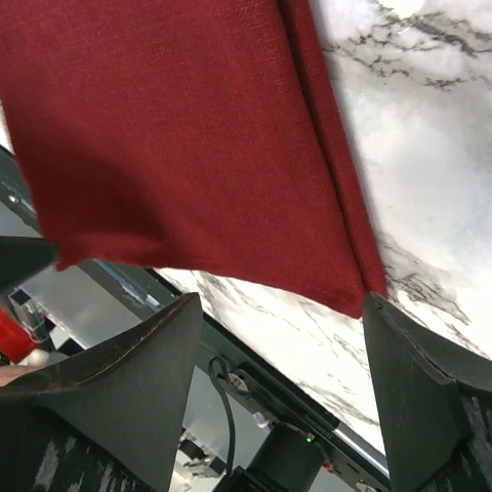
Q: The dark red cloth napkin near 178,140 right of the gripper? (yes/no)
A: no
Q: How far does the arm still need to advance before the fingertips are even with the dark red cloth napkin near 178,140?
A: 110 millimetres
